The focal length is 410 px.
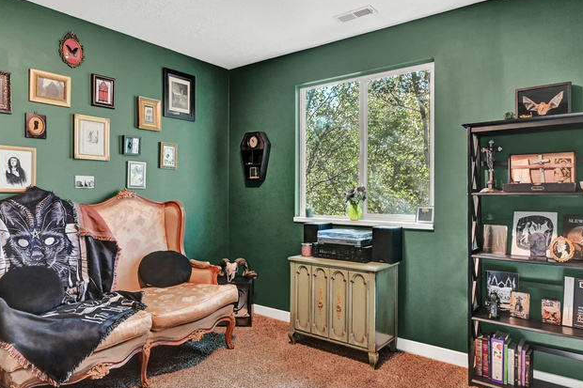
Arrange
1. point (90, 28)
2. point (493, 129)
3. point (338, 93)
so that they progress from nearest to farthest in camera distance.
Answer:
point (493, 129) < point (90, 28) < point (338, 93)

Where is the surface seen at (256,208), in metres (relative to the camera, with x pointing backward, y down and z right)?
(-4.32, 0.15, -0.39)

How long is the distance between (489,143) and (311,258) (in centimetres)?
155

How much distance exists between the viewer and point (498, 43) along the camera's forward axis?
2997mm

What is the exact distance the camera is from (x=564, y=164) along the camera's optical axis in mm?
2577

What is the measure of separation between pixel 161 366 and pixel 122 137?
1.90 m

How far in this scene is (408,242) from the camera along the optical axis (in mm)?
3355

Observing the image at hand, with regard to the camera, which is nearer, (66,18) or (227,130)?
(66,18)

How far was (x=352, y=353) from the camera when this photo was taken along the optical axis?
10.6ft

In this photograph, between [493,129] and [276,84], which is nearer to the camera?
[493,129]

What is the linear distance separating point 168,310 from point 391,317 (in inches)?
67.0

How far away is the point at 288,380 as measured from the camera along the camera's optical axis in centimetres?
275

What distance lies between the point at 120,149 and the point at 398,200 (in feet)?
7.87

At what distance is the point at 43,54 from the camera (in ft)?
9.64

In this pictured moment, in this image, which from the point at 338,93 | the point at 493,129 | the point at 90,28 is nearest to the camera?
the point at 493,129

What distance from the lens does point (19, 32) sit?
9.19ft

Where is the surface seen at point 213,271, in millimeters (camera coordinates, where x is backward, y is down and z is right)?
(-3341, 638, -651)

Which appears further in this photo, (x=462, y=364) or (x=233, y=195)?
(x=233, y=195)

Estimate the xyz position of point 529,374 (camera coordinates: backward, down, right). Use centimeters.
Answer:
(-265, 112, 147)

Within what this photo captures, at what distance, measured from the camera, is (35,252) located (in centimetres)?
257

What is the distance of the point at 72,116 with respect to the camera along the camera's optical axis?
10.2 feet

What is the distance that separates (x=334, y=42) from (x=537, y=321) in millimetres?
2700

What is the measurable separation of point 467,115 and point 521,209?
2.53ft
